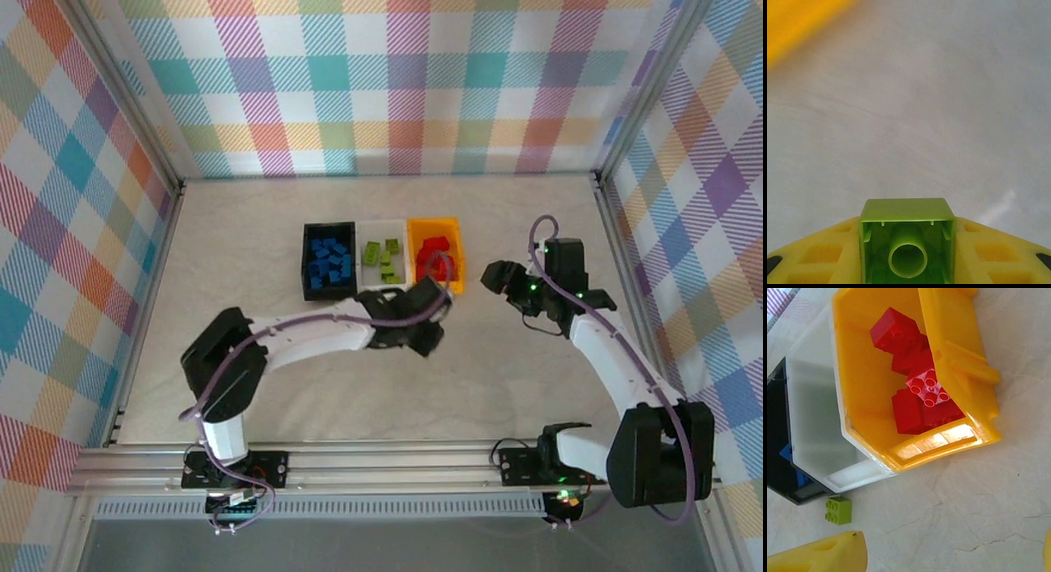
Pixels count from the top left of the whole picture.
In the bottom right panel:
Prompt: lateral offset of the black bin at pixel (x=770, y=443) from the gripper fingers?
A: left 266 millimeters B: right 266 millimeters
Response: A

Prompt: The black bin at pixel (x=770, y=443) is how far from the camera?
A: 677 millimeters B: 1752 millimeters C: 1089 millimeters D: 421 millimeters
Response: D

